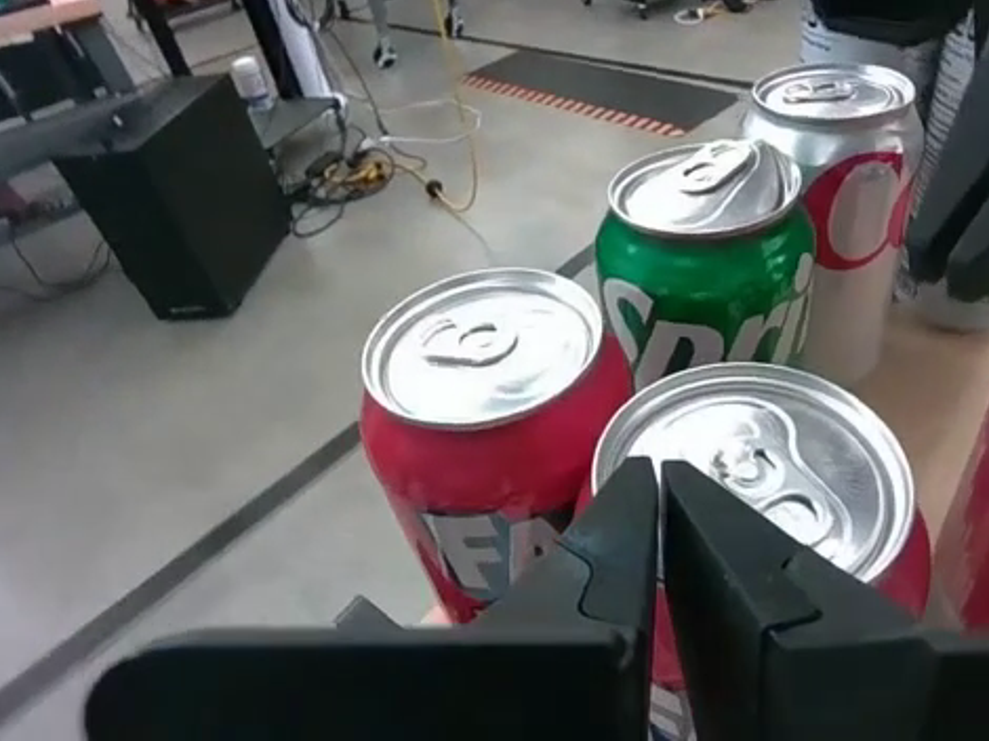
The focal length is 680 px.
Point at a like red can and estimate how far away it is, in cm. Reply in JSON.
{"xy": [773, 432], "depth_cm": 12.0}
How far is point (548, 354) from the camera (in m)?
0.146
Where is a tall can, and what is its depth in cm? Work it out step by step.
Position in the image: (493, 363)
Edge pixels: (384, 487), (624, 359)
Size in the image = √((624 - 384)² + (487 - 359)²) = 272 px
True size ≈ 5.9 cm
Depth = focal length × true size / size in the image = 680 × 5.9 / 272 = 14.8 cm
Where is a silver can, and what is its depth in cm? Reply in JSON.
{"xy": [830, 112], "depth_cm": 22.2}
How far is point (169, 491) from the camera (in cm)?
160.9
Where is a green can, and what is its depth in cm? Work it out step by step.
Position in the image: (703, 247)
Edge pixels: (599, 277), (813, 241)
Size in the image = √((813 - 599)² + (277 - 241)²) = 217 px
True size ≈ 6.0 cm
Depth = focal length × true size / size in the image = 680 × 6.0 / 217 = 18.8 cm
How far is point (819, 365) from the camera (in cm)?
27.6
